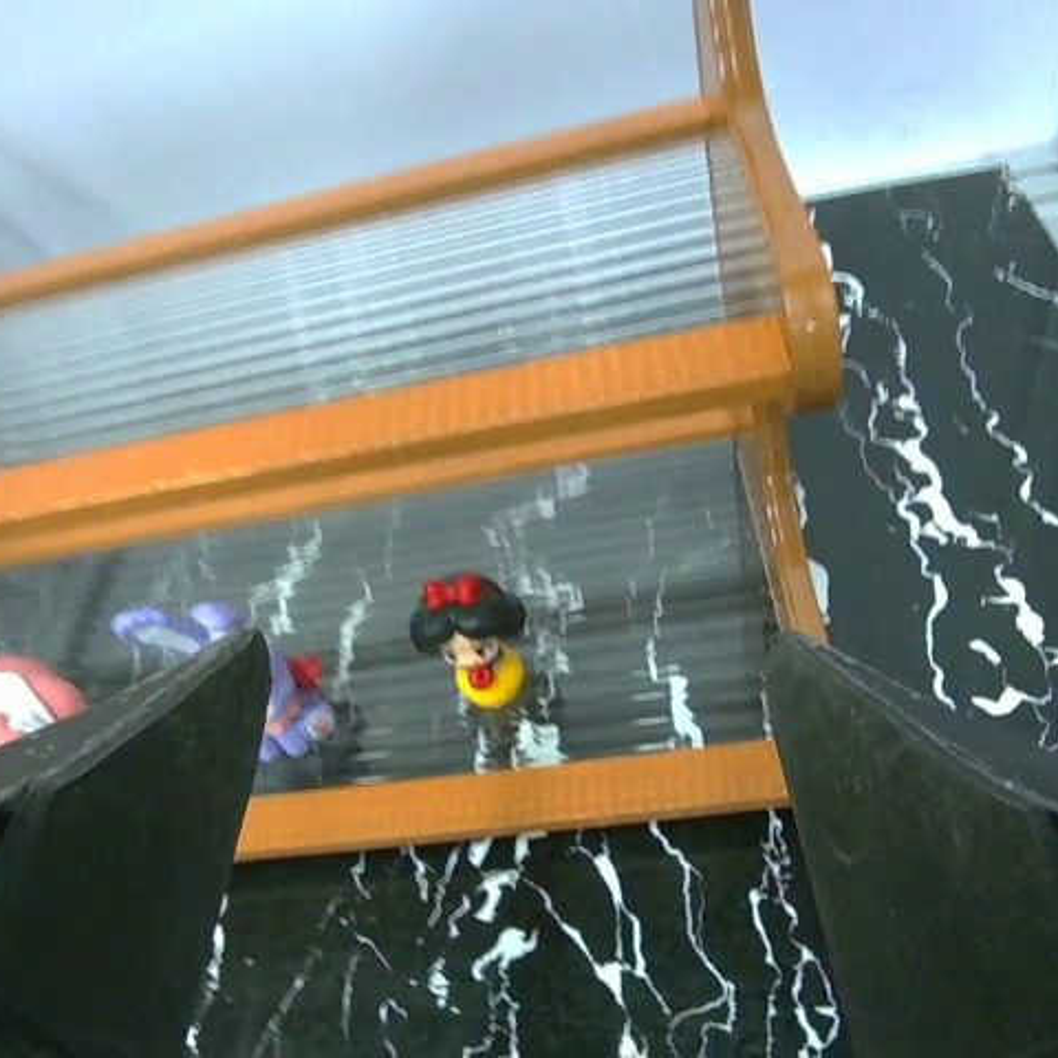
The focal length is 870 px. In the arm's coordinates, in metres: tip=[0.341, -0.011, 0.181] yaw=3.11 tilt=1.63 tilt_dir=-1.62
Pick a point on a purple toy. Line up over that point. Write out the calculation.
Purple toy: at (298, 710)
Going straight down, the gripper lands at: (648, 960)
Offset right in the image: about -0.115 m
Offset up in the image: about 0.083 m
Image right, in the arm's axes = (cos(yaw), sin(yaw)) = (cos(3.11), sin(3.11)) = (-1.000, 0.032)
Image up, in the arm's axes = (-sin(yaw), cos(yaw)) = (-0.032, -1.000)
Move = offset right * image right + offset up * image up = -0.115 * (-1.000, 0.032) + 0.083 * (-0.032, -1.000) = (0.112, -0.087) m
Goal = tip + move = (0.341, -0.011) + (0.112, -0.087) = (0.453, -0.098) m
Distance to move = sqrt(0.112^2 + (-0.087)^2) = 0.142 m
Already lined up (within 0.02 m)? 0.142 >= 0.02, so no
